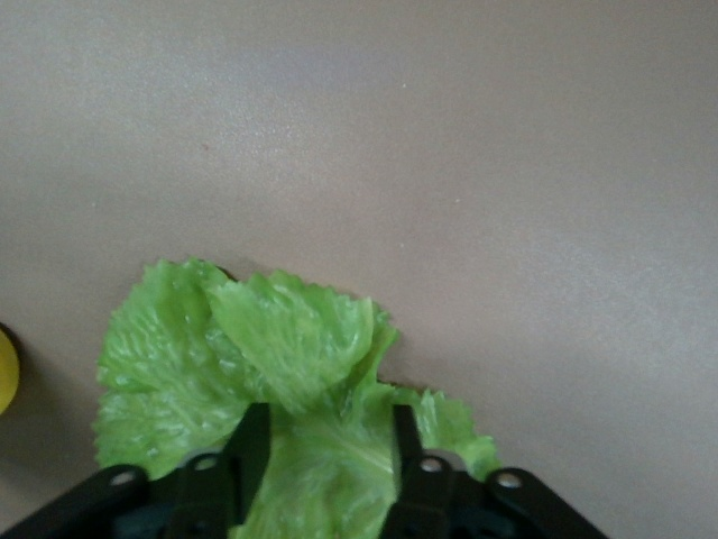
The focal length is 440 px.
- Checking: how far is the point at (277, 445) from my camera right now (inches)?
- ~6.2 inches
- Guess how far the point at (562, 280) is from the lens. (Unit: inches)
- ~6.5 inches
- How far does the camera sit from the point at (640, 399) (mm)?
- ~169 millimetres
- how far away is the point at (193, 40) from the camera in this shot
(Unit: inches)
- ~6.3 inches
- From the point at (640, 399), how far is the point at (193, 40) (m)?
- ~0.220 metres
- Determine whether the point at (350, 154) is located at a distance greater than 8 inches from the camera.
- no
